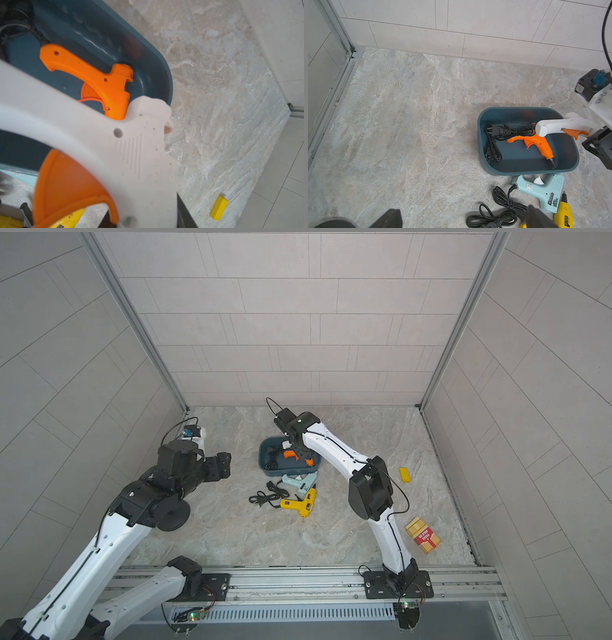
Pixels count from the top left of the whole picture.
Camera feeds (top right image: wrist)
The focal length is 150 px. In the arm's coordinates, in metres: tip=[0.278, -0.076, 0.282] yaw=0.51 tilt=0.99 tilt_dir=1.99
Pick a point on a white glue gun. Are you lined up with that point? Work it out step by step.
White glue gun: pixel (558, 126)
Spot straight below the gripper: (446, 218)
Gap right in the picture: about 0.211 m
Gap up in the picture: about 0.150 m
Picture right, in the arm's axes = (cos(yaw), sin(yaw)) = (cos(0.51), sin(0.51)) = (0.873, 0.488)
Picture up, in the arm's axes = (-sin(yaw), cos(yaw)) = (-0.488, 0.873)
Move = gap right * picture right + gap up * picture up = 0.211 * (0.873, 0.488) + 0.150 * (-0.488, 0.873) = (0.111, 0.234) m
Goal = tip + move = (0.278, -0.076) + (0.111, 0.234) = (0.389, 0.158) m
Distance to move = sqrt(0.111^2 + 0.234^2) = 0.259 m
Lined up (within 0.02 m)? 0.259 >= 0.02, so no
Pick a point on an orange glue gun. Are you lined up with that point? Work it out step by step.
Orange glue gun: pixel (536, 144)
Spot straight below the gripper: (446, 218)
Gap right in the picture: about 0.236 m
Gap up in the picture: about 0.166 m
Picture right, in the arm's axes = (cos(yaw), sin(yaw)) = (cos(0.51), sin(0.51)) = (0.873, 0.488)
Picture up, in the arm's axes = (-sin(yaw), cos(yaw)) = (-0.488, 0.873)
Move = gap right * picture right + gap up * picture up = 0.236 * (0.873, 0.488) + 0.166 * (-0.488, 0.873) = (0.125, 0.260) m
Goal = tip + move = (0.278, -0.076) + (0.125, 0.260) = (0.403, 0.184) m
Distance to move = sqrt(0.125^2 + 0.260^2) = 0.288 m
Lined up (within 0.02 m)? 0.288 >= 0.02, so no
